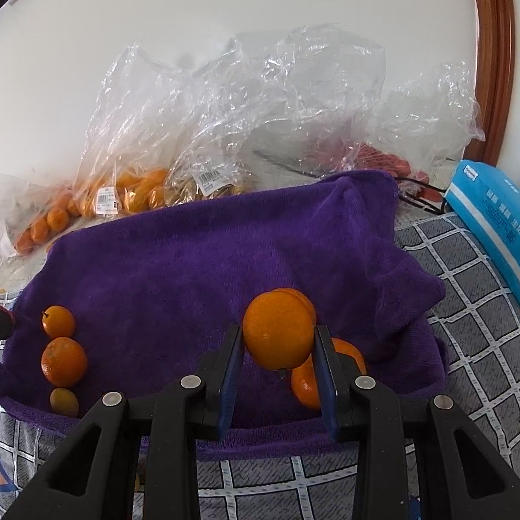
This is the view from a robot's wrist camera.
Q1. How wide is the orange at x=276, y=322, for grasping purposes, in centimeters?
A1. 3.0cm

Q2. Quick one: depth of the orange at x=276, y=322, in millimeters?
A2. 104mm

